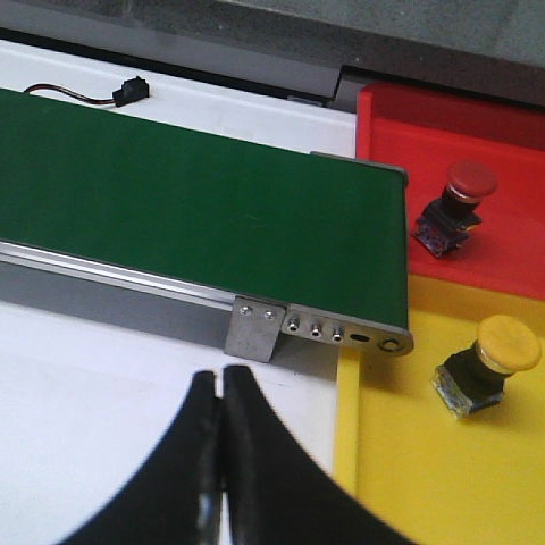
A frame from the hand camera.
Operator: How far ahead of the fingertips is the yellow tray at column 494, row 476, measured along the gripper's pointing direction? Write numbers in words.
Robot: Eighteen centimetres
Operator: Would you say the yellow button is less than 11 centimetres from the gripper's fingertips?
Robot: No
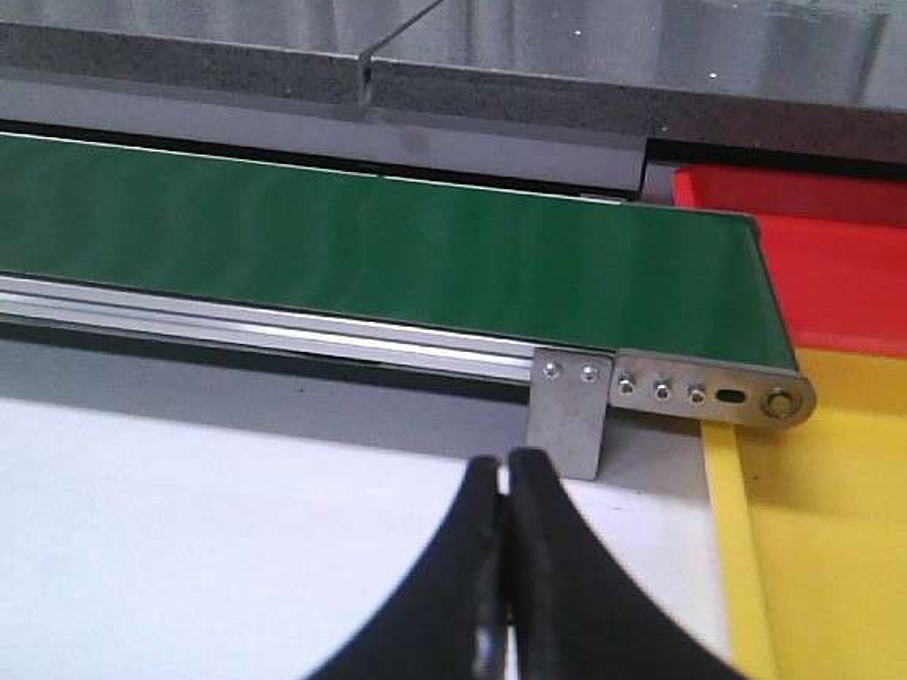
Operator: How far ahead of the fingertips is the green conveyor belt, measured along the gripper's pointing direction? Write numbers in words.
Robot: Twenty-six centimetres
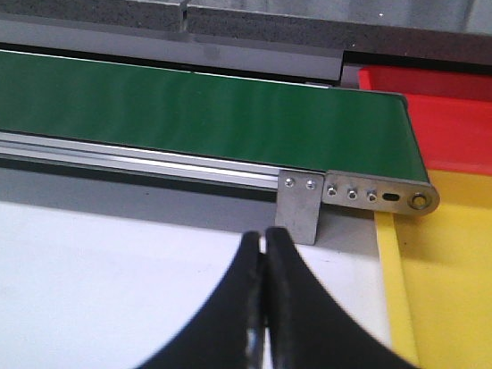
Operator: How far ahead of the fingertips is the green conveyor belt, measured along the gripper's pointing direction? Write numbers in words.
Robot: Twenty-seven centimetres
